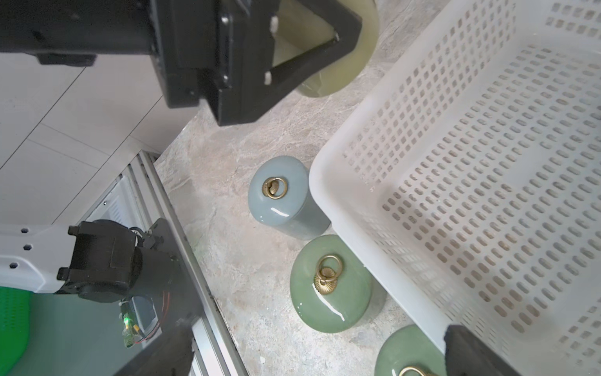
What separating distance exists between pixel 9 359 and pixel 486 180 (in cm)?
88.5

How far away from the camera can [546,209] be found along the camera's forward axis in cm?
24.5

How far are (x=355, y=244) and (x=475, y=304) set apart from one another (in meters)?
0.14

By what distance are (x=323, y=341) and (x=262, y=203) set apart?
0.17m

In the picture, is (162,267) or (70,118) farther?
(70,118)

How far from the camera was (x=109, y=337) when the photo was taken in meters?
0.48

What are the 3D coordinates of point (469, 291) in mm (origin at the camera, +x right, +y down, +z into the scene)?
(169, 96, 254)

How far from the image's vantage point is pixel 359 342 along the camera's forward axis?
0.960 feet

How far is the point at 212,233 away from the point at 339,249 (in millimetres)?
288

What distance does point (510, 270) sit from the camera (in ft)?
0.80

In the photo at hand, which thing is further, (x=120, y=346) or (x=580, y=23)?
(x=120, y=346)

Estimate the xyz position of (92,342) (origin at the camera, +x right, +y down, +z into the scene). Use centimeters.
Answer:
(-36.6, 25.4, 49.5)

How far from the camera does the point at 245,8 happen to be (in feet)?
0.30

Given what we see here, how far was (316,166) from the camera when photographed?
0.855ft

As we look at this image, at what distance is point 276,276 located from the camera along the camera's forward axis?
37.1 centimetres

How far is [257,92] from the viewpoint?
11.3 cm

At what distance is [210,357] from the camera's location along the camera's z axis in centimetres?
37.4

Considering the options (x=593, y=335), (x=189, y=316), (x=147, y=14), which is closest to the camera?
(x=147, y=14)

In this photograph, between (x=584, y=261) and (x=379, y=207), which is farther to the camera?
(x=379, y=207)

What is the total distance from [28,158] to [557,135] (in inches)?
34.19

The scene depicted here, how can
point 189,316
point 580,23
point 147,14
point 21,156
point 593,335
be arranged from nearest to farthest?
1. point 147,14
2. point 593,335
3. point 580,23
4. point 189,316
5. point 21,156

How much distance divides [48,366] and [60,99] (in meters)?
0.47

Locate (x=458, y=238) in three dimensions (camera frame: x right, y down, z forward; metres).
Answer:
(0.171, 0.051, 0.274)
